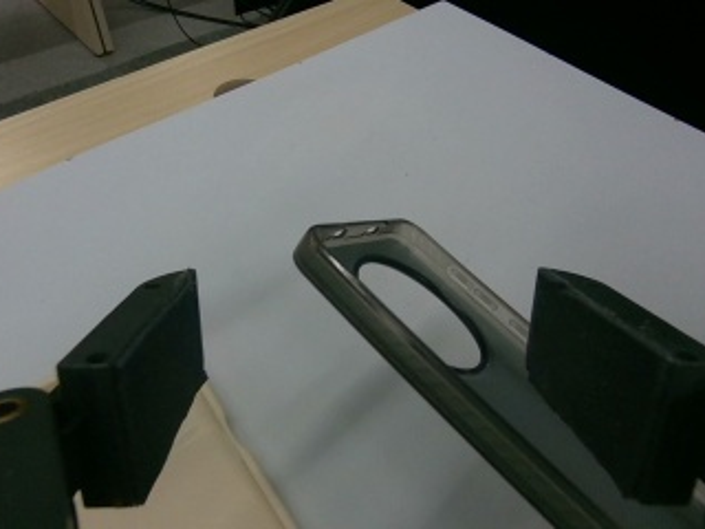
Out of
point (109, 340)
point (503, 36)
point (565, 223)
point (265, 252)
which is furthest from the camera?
point (503, 36)

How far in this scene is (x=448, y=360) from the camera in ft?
0.82

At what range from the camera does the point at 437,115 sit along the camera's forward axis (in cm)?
37.7

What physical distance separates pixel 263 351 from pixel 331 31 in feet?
1.21

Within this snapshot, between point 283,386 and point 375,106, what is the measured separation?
239 mm

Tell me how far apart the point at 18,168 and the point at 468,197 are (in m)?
0.31

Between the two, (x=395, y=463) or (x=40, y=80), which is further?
(x=40, y=80)

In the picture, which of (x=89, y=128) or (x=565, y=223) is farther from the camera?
(x=89, y=128)

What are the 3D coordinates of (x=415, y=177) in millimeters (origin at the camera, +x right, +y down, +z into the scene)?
(43, -60, 332)

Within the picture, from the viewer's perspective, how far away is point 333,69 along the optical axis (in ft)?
1.32

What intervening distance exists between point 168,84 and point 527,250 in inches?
12.50

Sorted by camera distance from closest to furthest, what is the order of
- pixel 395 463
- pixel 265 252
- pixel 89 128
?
pixel 395 463 < pixel 265 252 < pixel 89 128

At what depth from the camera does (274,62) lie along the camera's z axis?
1.432 feet

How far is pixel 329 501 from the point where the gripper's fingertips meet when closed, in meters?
0.13

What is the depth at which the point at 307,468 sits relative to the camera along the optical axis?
0.21 m

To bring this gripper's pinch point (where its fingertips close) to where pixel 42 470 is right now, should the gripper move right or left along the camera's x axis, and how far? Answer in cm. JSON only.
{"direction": "left", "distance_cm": 3.7}

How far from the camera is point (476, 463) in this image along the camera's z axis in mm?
220

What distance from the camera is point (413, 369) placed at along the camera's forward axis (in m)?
0.12

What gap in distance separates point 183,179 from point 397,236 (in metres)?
0.19

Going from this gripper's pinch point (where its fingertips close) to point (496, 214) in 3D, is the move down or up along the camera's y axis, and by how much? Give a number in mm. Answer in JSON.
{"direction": "up", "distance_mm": 40}

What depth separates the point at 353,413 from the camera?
0.742ft

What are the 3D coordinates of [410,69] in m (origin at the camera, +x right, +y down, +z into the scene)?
(0.049, -0.167, 0.413)

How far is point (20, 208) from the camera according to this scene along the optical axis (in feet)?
0.90

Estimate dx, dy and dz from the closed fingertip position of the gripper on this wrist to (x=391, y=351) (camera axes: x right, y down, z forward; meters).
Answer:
(0.006, 0.015, 0.010)

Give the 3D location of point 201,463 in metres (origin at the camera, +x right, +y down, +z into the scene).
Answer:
(-0.065, 0.086, 0.202)

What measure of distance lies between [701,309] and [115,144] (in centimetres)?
38.5

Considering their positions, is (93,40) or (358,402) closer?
(358,402)
